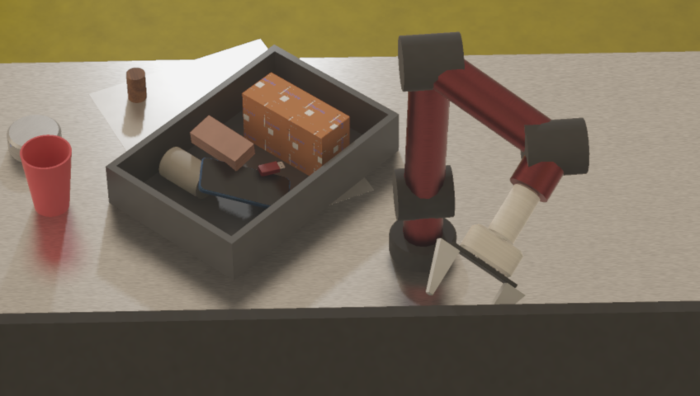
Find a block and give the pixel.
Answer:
[222,143]

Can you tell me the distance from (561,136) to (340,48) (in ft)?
5.890

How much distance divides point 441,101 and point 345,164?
14.79 inches

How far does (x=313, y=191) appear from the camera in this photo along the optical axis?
382.1 centimetres

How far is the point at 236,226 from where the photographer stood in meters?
3.839

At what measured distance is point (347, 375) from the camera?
341.7 cm

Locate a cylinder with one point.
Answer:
(182, 170)

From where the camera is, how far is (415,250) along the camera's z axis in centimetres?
375.3

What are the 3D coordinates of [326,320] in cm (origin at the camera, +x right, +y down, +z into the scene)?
(-3.1, 16.1, 334.4)

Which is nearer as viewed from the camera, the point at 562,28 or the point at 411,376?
the point at 411,376

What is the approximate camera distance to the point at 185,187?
3.871 meters

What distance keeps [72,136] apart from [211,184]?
293 mm

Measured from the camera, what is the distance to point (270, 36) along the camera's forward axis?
520.8cm

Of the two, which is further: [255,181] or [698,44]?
[698,44]

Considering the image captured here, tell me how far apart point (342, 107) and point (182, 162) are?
11.24 inches

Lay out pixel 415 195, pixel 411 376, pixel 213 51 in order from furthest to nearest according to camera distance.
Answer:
pixel 213 51, pixel 415 195, pixel 411 376

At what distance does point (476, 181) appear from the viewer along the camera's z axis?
3.916 meters

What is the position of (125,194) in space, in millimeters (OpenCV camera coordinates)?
(-340, -6, 3837)

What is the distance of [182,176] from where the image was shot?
12.683 feet
